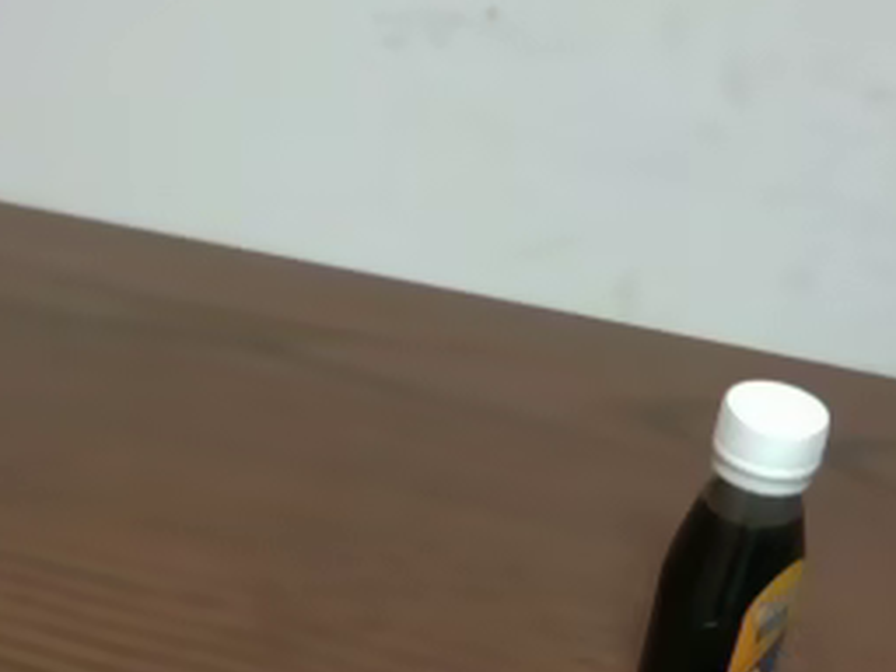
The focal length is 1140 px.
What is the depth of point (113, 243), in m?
0.62
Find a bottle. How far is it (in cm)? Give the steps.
Position in the image: (729, 579)
Edge pixels: (670, 552), (795, 583)
Size in pixels = √((795 − 670)² + (583 − 552)²) = 129 px
Real size ≈ 3.7 cm
Distance from the camera = focal length × real size / size in pixels = 1140 × 3.7 / 129 = 32.7 cm
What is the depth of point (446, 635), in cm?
38.1
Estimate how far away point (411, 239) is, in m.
0.60
